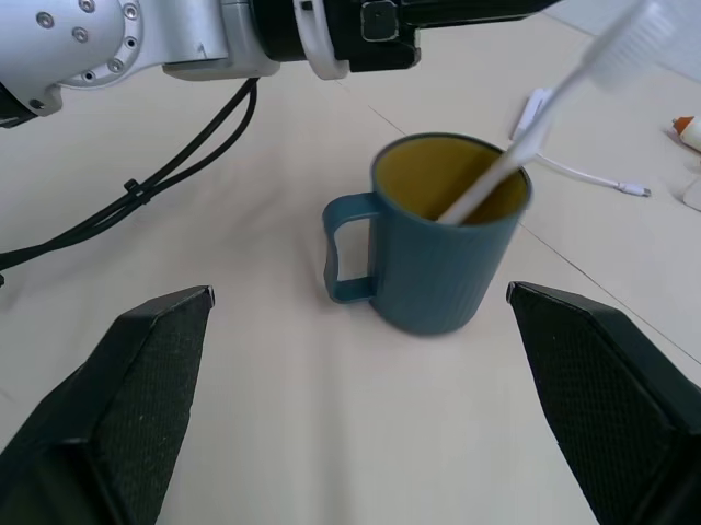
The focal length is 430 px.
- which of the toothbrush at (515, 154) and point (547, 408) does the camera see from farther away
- the toothbrush at (515, 154)
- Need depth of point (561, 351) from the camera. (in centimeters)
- about 8.1 centimeters
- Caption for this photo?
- Toothbrush in a blue mug
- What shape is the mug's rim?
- The mug's rim is round.
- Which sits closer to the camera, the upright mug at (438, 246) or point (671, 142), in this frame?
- the upright mug at (438, 246)
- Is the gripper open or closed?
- It is open.
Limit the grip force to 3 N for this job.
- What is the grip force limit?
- The grip force limit is 3 N.
